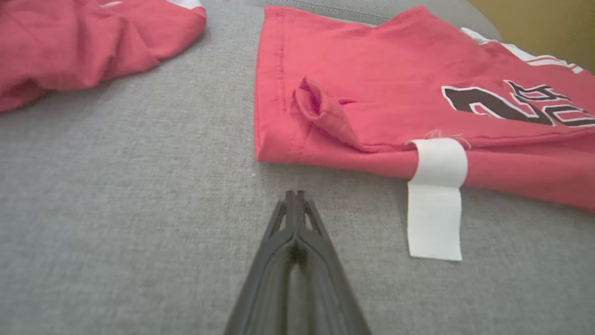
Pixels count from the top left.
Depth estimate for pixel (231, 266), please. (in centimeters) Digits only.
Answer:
9.5
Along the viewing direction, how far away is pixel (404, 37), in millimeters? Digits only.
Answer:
236
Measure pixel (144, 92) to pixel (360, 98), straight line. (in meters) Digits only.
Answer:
0.133
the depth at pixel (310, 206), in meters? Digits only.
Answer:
0.093
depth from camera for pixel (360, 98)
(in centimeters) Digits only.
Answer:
16.8
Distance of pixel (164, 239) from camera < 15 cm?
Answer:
yes
